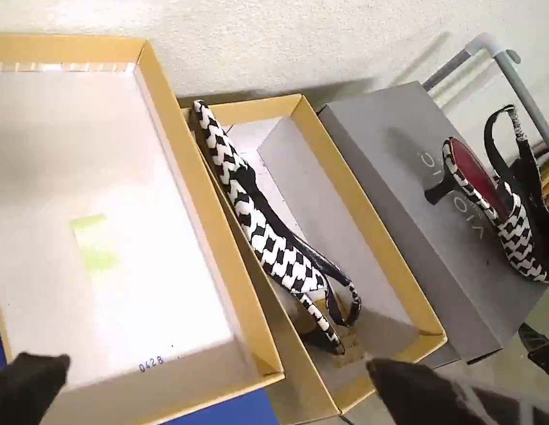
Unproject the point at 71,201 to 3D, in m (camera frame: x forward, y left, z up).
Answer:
(0.306, 0.136, 0.009)

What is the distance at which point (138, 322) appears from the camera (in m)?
0.287

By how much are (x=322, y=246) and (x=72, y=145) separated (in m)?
0.276

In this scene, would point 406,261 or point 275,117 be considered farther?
point 275,117

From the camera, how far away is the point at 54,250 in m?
0.284

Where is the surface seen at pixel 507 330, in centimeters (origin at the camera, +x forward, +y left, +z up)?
(42.4, -21.2, -10.4)

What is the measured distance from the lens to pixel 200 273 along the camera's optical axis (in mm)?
325

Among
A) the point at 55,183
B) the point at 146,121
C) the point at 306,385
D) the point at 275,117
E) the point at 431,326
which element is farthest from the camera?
the point at 275,117

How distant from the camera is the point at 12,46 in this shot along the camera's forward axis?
0.317m

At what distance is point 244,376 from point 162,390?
0.053 m

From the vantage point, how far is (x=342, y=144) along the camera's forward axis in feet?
1.527

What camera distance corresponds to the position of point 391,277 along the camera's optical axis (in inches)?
17.46

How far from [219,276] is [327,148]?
200 mm

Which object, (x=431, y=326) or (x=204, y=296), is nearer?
(x=204, y=296)

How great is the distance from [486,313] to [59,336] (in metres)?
0.355

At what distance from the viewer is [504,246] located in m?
0.476

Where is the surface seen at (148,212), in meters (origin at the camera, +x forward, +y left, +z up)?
(0.330, 0.088, 0.001)

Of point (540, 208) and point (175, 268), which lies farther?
point (540, 208)

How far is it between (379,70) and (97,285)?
1.583 feet

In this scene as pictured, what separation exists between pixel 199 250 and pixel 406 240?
20.8 centimetres

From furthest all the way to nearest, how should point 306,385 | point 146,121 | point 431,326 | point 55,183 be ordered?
point 431,326
point 146,121
point 306,385
point 55,183

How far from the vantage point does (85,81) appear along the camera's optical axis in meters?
0.362

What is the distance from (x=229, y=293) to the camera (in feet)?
1.042
